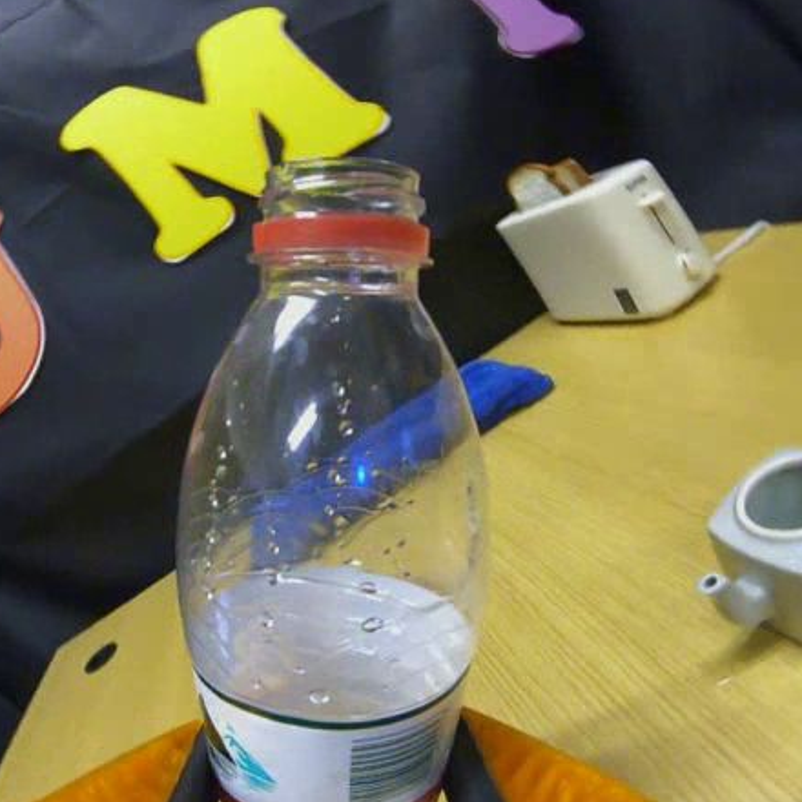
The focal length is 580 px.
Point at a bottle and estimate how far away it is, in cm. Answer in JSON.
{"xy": [332, 460], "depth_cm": 8.6}
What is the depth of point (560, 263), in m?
0.503
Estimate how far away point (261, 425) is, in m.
0.089
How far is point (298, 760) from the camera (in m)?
0.095
